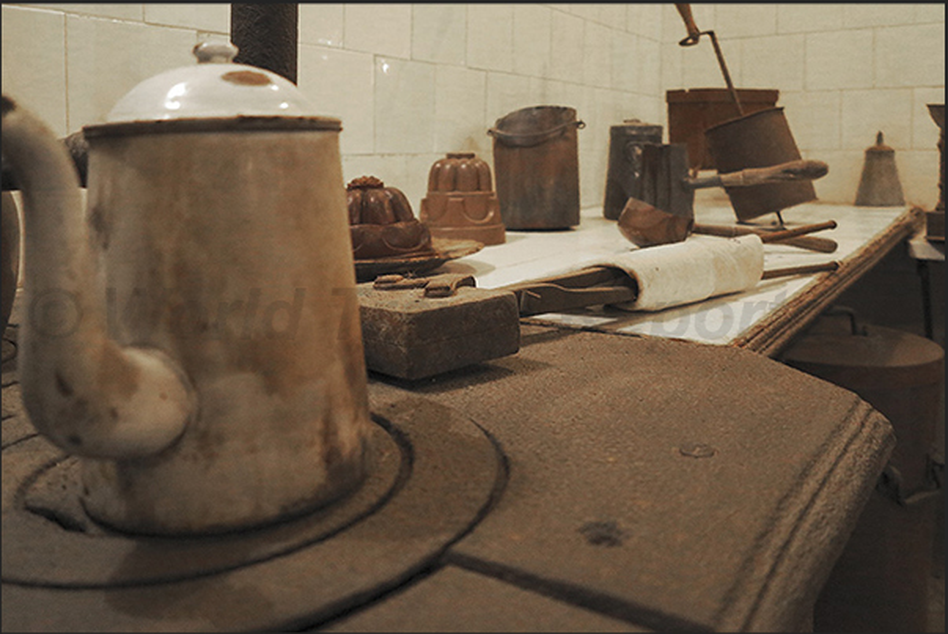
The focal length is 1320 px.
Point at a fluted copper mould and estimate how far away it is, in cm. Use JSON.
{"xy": [462, 200], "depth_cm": 177.2}
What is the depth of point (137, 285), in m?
0.833
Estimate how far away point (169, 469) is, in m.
0.837
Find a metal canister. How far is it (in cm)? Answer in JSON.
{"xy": [538, 167], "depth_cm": 201.0}
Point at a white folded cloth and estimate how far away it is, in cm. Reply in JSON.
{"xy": [690, 269], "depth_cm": 130.9}
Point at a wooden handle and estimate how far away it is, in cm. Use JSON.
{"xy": [788, 241], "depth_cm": 177.6}
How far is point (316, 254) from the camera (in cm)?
85.8
